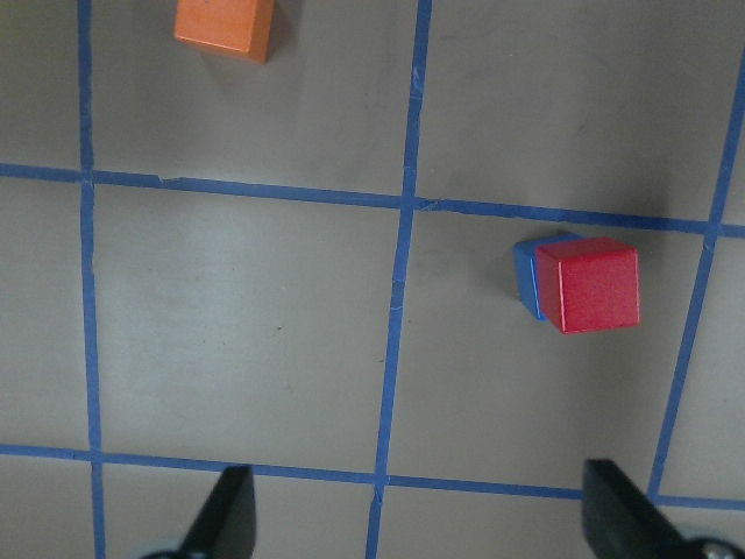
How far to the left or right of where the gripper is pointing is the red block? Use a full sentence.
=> The lateral shift required before the jaws line up with the red block is 11.7 cm to the right.
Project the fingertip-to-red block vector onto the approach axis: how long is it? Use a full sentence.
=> The fingertips would come level with the red block after a forward move of 17.5 cm.
